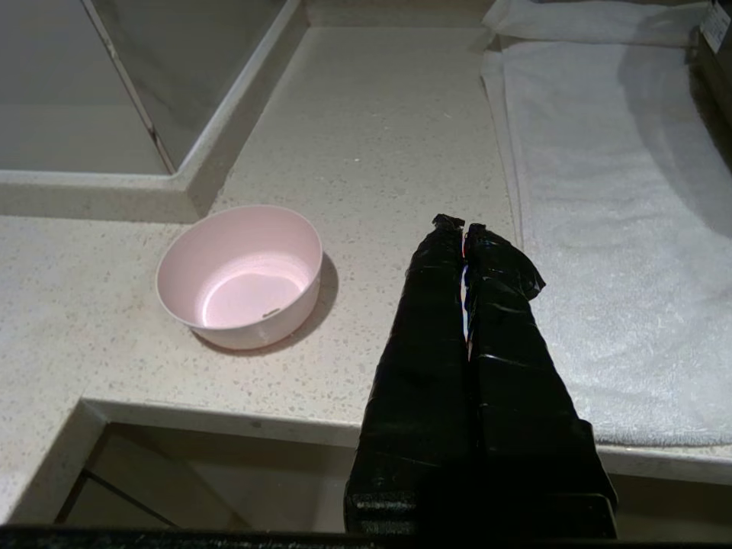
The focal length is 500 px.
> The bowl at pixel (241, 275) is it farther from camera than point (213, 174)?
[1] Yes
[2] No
2
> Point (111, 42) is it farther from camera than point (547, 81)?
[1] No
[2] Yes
1
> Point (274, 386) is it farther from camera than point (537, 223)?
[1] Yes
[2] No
2
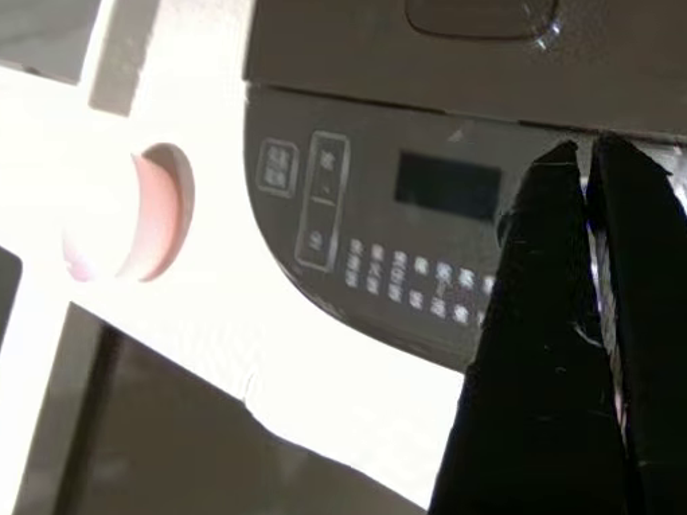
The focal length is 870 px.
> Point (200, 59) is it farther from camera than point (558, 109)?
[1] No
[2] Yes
2
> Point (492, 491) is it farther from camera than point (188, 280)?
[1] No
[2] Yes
1
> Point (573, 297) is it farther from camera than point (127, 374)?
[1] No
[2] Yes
1
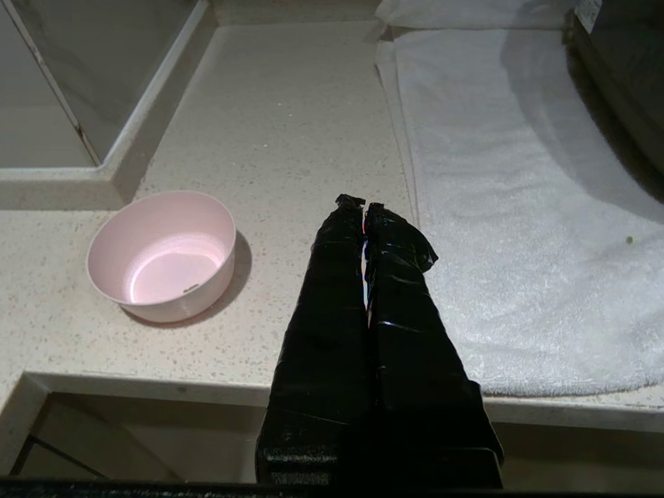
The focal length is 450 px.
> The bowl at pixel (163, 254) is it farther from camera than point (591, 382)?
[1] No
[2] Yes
2
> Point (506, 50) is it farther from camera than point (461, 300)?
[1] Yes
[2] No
1
